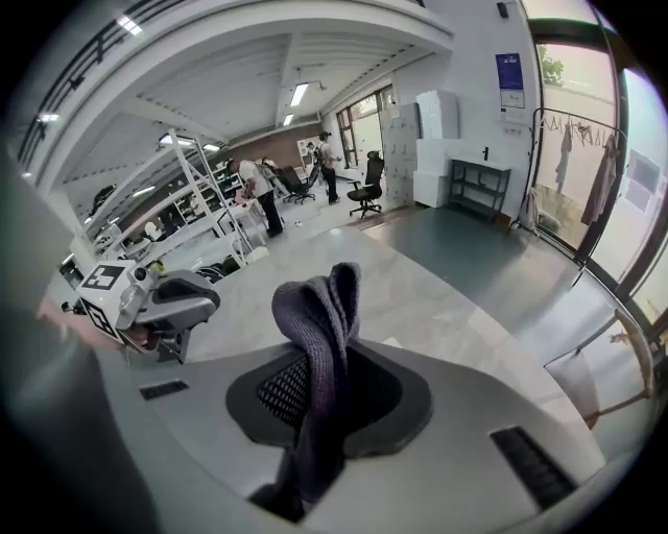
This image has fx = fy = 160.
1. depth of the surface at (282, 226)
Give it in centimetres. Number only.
311
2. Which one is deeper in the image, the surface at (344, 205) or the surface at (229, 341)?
surface at (344, 205)
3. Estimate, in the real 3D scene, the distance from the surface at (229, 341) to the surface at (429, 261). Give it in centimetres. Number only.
153
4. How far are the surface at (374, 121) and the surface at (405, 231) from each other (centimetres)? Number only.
332
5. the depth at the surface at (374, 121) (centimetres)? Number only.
304
